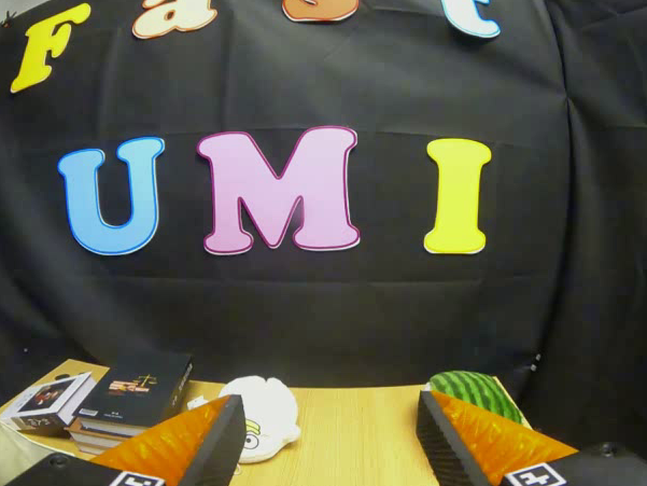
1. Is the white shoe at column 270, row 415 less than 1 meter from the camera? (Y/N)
Y
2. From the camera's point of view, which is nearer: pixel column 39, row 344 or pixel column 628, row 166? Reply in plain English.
The nearer one is pixel column 628, row 166.
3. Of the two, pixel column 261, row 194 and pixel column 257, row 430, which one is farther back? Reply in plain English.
Pixel column 261, row 194, I'd say.
